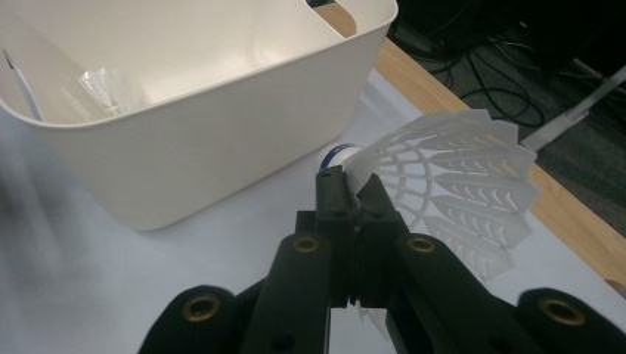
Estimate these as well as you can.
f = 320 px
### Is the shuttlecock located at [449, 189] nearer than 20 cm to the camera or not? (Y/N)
Y

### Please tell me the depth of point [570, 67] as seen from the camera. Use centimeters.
162.8 cm

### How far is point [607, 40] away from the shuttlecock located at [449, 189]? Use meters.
2.038 m

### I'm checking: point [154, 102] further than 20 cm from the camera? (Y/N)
Y

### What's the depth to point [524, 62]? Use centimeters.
165.8 cm

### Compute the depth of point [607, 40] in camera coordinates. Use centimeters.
153.1 cm

